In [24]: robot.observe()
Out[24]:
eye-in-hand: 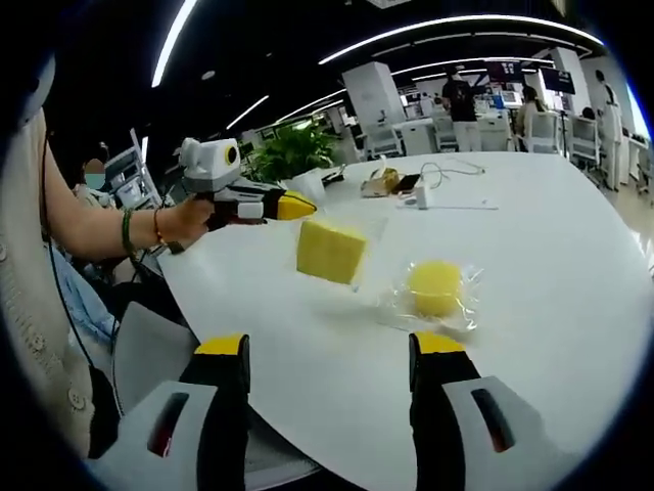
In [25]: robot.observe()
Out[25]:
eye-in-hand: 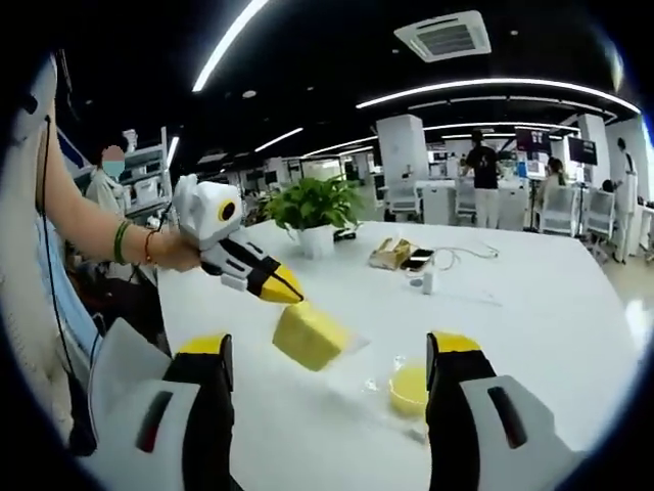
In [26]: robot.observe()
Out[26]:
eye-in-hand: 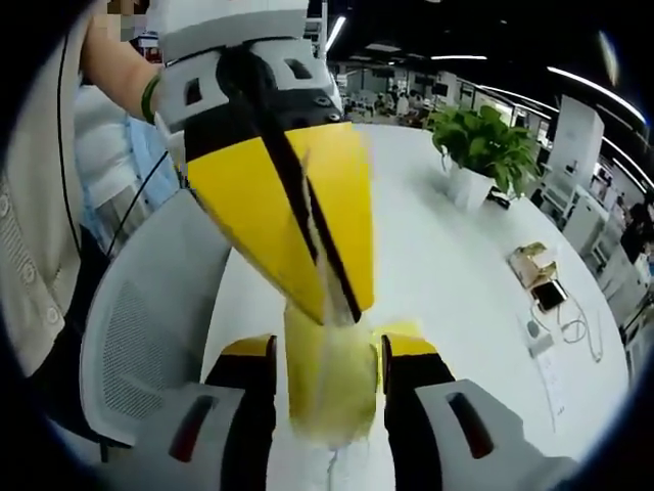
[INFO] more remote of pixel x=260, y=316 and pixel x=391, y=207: Pixel x=391, y=207.
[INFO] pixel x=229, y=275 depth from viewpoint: 38.4 centimetres.
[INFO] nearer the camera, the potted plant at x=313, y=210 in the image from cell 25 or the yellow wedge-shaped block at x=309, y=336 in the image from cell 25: The yellow wedge-shaped block.
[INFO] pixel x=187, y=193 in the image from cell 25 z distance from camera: 19.6 centimetres.
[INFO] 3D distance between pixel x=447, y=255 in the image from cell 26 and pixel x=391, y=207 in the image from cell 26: 20.9 centimetres.
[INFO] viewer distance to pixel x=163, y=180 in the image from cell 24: 416.3 centimetres.
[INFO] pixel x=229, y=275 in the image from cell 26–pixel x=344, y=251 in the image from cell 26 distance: 38.4 centimetres.
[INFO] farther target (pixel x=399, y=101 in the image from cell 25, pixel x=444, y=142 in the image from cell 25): Pixel x=444, y=142 in the image from cell 25.
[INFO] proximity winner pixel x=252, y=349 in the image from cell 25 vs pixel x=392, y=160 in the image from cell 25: Pixel x=252, y=349 in the image from cell 25.
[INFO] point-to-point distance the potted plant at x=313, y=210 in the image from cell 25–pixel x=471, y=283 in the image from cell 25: 57.8 centimetres.
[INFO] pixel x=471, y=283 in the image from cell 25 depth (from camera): 48.4 centimetres.
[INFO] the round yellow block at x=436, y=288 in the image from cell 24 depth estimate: 26.0 centimetres.
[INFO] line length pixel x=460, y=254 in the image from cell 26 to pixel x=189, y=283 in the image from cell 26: 56.6 centimetres.
